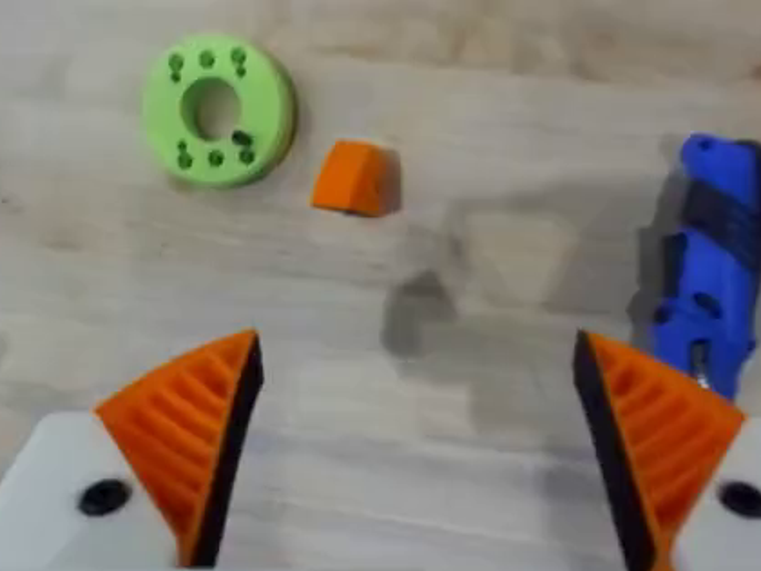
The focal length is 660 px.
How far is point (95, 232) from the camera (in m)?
0.424
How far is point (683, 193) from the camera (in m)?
0.383
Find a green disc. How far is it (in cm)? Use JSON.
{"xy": [223, 162], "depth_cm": 38.9}
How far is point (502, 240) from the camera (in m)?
0.397
